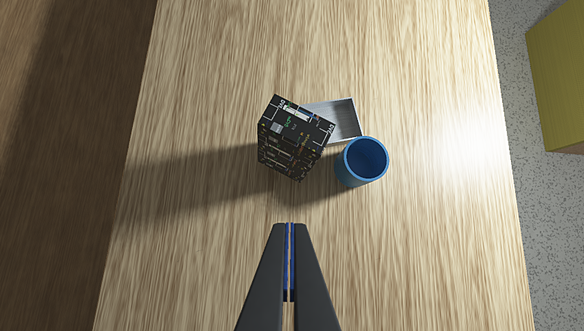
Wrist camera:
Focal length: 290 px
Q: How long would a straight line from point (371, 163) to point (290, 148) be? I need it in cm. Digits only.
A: 19.1
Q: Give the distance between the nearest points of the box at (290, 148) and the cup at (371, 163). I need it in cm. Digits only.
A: 3.7
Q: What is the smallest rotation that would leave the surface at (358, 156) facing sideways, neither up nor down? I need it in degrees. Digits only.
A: 89
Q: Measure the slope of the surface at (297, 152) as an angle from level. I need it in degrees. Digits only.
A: 90
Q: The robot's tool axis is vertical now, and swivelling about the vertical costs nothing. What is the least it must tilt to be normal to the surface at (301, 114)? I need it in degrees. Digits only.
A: 0
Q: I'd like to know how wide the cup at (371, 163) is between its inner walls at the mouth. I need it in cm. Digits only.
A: 5.9
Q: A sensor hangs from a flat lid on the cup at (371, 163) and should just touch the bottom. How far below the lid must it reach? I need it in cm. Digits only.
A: 5.4
